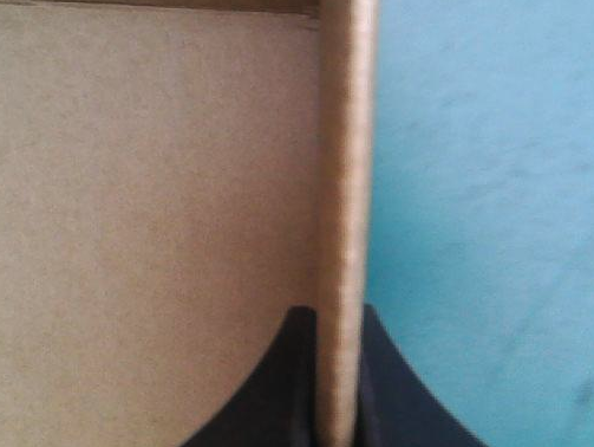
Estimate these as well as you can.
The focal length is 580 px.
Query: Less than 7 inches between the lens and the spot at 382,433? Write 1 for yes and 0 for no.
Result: 1
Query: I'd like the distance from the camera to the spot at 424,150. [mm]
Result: The distance from the camera to the spot at 424,150 is 194 millimeters.
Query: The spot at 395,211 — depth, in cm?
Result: The distance from the camera to the spot at 395,211 is 19.8 centimeters.
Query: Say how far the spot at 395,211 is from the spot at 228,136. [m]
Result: As the crow flies, the spot at 395,211 to the spot at 228,136 is 0.062 meters.
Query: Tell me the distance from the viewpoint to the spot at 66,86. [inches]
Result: From the lens, the spot at 66,86 is about 7.1 inches away.
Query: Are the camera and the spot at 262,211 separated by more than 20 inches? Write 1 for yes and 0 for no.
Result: 0
